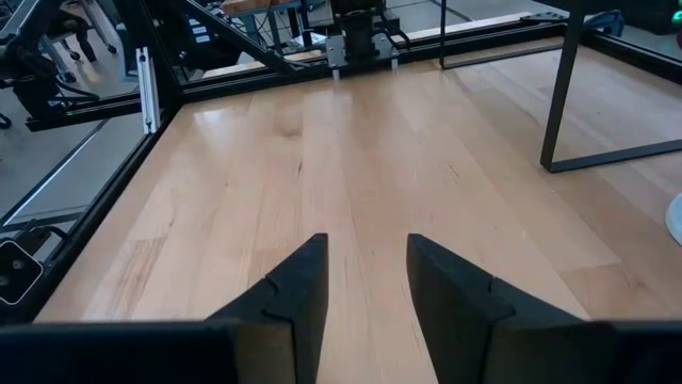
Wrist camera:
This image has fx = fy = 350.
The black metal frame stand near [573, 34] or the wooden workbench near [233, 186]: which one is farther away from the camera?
The wooden workbench
